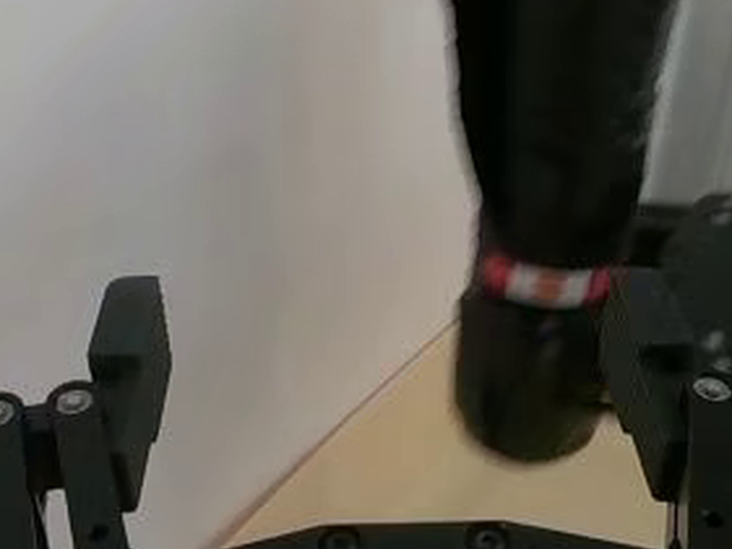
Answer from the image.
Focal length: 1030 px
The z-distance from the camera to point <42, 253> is 25.7cm.
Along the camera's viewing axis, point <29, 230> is 25.1cm out.
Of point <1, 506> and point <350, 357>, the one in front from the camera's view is point <1, 506>.
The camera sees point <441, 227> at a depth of 51.7cm.
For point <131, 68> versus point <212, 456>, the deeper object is point <212, 456>.
